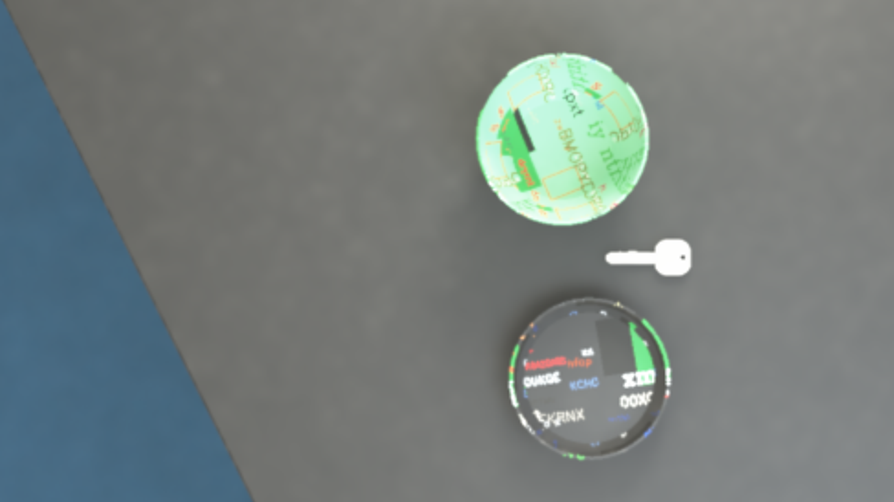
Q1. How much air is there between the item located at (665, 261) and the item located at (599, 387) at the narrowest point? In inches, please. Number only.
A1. 1

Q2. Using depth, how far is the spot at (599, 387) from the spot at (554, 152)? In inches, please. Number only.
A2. 6

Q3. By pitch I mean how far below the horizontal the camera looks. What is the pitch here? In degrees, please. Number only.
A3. 84

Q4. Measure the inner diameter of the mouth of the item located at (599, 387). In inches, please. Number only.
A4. 4

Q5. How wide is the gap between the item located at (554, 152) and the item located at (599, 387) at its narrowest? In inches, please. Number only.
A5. 2

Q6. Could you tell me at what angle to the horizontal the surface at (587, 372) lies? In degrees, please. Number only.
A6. 0

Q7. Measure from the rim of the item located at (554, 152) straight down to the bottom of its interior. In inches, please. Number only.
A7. 2

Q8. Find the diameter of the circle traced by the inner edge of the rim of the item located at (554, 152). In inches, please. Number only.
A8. 4

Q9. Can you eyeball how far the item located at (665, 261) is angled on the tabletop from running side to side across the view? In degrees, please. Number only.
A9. 0

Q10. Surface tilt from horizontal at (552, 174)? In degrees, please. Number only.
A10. 0

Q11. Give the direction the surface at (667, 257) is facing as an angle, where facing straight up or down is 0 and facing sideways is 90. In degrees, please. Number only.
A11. 0

